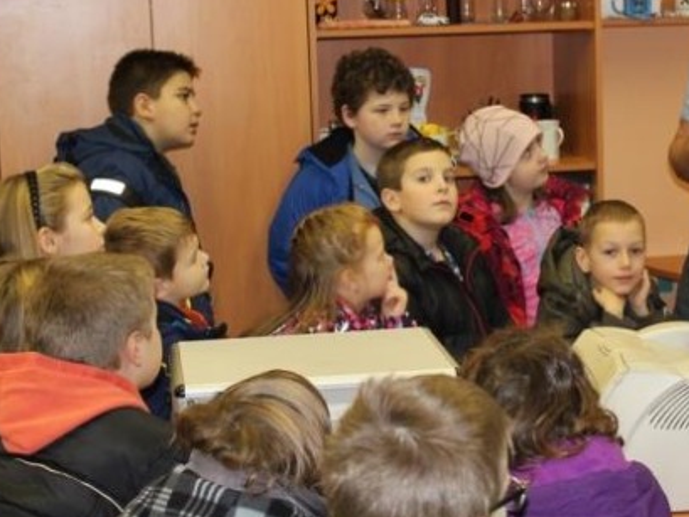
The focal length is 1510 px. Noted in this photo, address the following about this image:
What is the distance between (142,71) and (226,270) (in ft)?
2.51

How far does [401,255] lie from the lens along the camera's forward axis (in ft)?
12.4

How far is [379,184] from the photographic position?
398cm

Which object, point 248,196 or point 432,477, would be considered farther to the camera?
point 248,196

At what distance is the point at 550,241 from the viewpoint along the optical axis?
3.92m

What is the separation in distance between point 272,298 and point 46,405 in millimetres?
2772

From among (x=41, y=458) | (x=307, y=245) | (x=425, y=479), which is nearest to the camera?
(x=425, y=479)

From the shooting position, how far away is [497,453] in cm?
167

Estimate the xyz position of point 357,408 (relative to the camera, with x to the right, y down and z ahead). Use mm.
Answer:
(15, 169, 1707)

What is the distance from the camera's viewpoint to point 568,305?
11.9 ft

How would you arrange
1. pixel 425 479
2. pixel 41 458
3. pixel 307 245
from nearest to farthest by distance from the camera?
1. pixel 425 479
2. pixel 41 458
3. pixel 307 245

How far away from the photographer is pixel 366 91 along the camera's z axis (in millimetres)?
4421

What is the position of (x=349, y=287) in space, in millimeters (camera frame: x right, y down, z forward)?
(12, 64, 3404)

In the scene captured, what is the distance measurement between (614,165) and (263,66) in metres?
1.47

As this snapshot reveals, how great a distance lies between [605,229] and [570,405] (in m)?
1.51

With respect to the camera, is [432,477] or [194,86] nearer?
[432,477]

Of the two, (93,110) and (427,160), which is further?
(93,110)

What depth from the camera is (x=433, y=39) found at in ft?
17.6

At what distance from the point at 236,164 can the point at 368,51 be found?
637mm

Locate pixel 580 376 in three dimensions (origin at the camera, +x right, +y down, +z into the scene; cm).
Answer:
(36, 18, 227)

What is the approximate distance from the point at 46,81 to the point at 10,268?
2272 millimetres

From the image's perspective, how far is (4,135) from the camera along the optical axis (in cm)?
483

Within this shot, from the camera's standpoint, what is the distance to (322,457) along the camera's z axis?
5.97 ft
